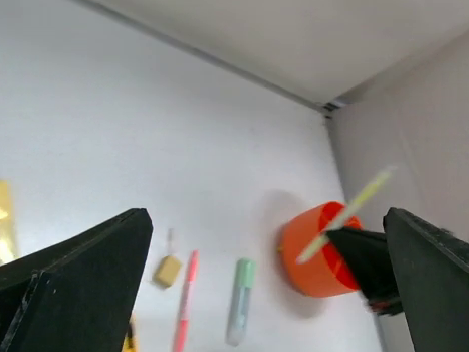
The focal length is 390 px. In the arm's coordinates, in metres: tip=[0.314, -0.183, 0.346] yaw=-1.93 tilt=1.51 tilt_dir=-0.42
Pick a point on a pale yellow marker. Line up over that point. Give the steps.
Pale yellow marker: pixel (341, 218)
Going straight down, the gripper lands at: (2, 343)
Offset right in the image ≈ 0.224 m
Offset up in the image ≈ 0.129 m
Image right, in the arm's axes = (cos(yaw), sin(yaw)) = (cos(-1.93), sin(-1.93)) = (-0.352, -0.936)
Image up, in the arm's axes = (-sin(yaw), cos(yaw)) = (0.936, -0.352)
Move = offset right × image right + offset up × image up = 0.224 × (-0.352, -0.936) + 0.129 × (0.936, -0.352) = (0.042, -0.255) m
Target = tip + move = (0.314, -0.183) + (0.042, -0.255) = (0.356, -0.438) m
Distance to move = √(0.042² + (-0.255)²) = 0.258 m
Already lined up (within 0.02 m)? 0.258 ≥ 0.02, so no
